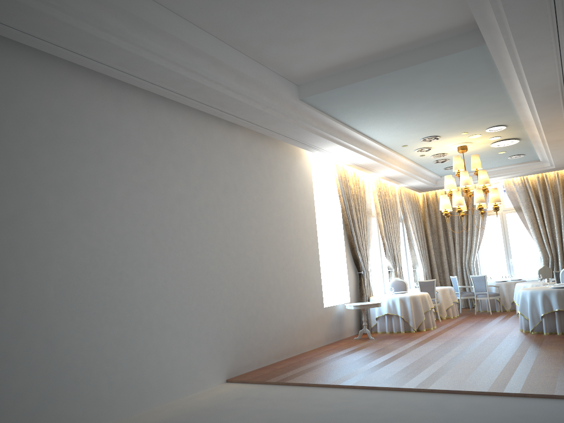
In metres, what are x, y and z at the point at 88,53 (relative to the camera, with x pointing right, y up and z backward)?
(-2.12, 1.74, -5.37)

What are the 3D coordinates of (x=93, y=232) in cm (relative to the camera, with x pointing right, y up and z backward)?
(-221, -24, -573)

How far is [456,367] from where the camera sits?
6.95m

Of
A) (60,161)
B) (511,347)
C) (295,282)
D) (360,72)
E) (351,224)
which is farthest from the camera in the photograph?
(351,224)

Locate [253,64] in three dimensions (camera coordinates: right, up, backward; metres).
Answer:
(-0.41, 2.08, -6.94)

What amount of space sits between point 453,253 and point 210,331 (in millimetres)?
11522

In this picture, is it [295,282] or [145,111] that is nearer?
[145,111]

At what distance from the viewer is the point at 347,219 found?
11883mm

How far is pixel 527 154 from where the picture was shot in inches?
536

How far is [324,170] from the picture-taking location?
12185 mm

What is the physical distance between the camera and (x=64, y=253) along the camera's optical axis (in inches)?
212

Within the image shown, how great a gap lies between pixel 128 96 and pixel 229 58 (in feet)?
4.72

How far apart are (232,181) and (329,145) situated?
8.81ft

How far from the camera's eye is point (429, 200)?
56.5 feet

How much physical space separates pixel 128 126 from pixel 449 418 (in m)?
5.09

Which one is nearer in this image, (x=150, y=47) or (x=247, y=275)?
(x=150, y=47)

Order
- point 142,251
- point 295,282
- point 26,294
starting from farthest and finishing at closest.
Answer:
1. point 295,282
2. point 142,251
3. point 26,294

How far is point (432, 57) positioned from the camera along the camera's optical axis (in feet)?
22.6

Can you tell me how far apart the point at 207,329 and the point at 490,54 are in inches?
222

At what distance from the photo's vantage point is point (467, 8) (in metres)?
6.05

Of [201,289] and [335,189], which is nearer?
[201,289]

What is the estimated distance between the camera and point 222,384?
727cm

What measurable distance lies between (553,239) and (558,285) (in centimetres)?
570
